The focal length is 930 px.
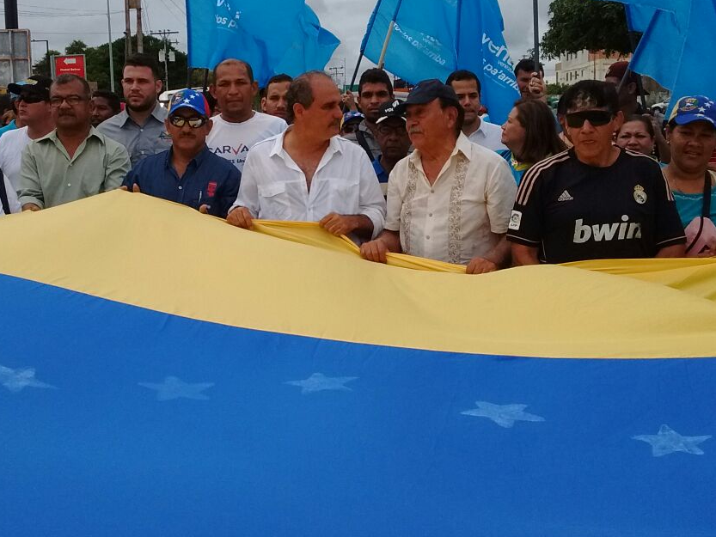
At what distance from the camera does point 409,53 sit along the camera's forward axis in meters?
8.63

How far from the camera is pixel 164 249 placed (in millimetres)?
3723

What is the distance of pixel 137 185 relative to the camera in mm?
5000

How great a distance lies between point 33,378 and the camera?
2.94 meters

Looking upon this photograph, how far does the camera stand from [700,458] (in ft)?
9.19

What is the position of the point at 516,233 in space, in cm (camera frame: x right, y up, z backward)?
(69, 16, -409)

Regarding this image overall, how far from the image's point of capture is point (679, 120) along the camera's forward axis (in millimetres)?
4578

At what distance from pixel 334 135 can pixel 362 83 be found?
1.94m

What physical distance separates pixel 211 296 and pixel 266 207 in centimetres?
128

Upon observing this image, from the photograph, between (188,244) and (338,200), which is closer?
(188,244)

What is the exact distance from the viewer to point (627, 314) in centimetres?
346

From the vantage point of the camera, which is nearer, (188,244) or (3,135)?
(188,244)

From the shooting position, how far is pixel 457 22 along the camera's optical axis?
27.1 feet

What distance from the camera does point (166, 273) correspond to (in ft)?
11.7

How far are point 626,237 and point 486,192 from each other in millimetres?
660

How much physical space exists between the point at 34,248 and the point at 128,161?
210cm

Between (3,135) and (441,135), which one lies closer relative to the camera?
(441,135)

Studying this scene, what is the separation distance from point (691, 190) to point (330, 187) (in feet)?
5.71

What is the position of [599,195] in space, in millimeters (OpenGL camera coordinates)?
(1026, 313, -4007)

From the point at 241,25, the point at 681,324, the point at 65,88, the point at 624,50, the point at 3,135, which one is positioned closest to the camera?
the point at 681,324

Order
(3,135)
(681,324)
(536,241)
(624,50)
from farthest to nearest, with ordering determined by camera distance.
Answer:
(624,50), (3,135), (536,241), (681,324)

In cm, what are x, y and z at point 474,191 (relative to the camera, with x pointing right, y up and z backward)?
(54, 36, -432)

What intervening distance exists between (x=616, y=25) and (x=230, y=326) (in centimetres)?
3027
